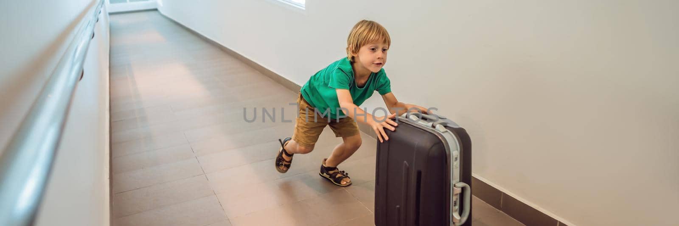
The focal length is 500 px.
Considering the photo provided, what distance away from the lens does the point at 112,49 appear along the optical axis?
23.0 feet

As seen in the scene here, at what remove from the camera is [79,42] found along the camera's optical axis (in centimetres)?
199

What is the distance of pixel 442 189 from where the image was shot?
5.54 ft

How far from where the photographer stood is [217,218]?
2.28 metres

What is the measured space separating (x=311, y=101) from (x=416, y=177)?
0.82 metres

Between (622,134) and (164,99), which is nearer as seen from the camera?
(622,134)

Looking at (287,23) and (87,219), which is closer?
(87,219)

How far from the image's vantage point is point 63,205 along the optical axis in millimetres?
1076

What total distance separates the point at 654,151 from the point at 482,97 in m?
0.74

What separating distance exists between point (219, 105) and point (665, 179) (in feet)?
10.2

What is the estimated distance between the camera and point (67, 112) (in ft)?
3.33

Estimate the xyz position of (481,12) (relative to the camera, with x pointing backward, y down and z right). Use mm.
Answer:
(-2172, -438, 620)

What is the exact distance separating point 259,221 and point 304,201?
270 mm

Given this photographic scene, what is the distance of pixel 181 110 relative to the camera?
3900 millimetres

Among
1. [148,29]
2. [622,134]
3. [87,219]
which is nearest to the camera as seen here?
[87,219]

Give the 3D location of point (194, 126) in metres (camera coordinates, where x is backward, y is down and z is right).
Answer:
(-3.50, 0.10, -1.02)

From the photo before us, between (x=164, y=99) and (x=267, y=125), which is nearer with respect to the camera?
(x=267, y=125)

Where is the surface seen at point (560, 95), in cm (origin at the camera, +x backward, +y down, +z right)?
(-190, -7, 85)

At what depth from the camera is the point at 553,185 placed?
2.03 m

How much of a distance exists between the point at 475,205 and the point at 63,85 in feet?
6.08

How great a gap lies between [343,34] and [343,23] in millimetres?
75

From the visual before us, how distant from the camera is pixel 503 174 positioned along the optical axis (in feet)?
7.39

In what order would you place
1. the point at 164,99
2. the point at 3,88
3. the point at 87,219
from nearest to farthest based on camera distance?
the point at 3,88 → the point at 87,219 → the point at 164,99
